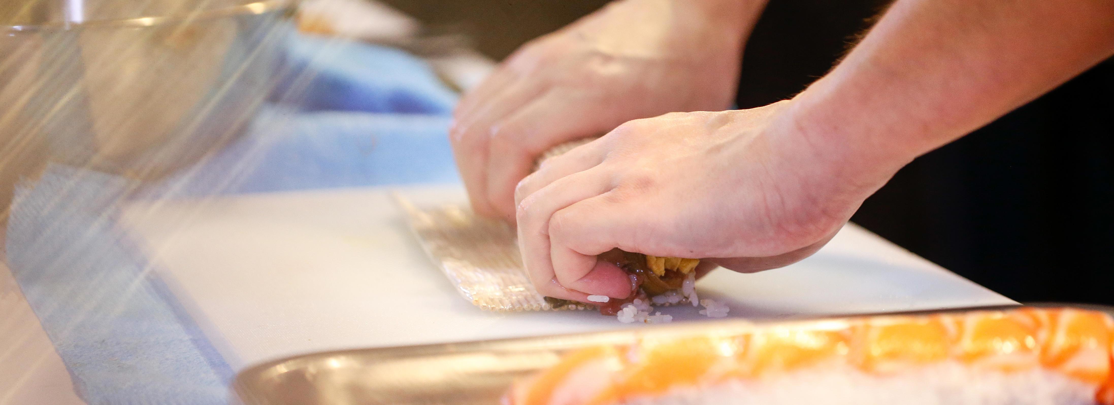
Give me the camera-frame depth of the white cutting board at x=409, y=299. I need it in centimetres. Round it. 45
